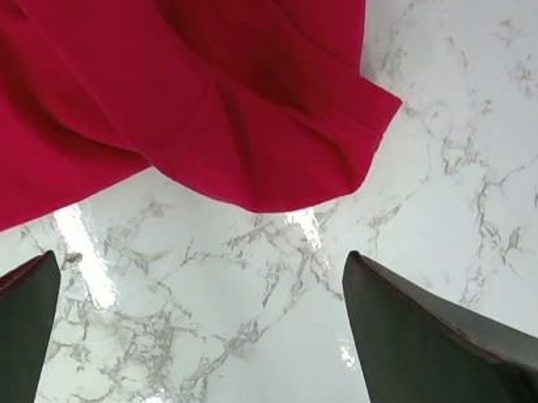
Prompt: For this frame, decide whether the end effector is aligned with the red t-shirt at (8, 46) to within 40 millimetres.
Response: Nope

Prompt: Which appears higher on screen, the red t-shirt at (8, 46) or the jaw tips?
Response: The red t-shirt at (8, 46)

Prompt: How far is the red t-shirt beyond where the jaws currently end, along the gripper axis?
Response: 102 millimetres

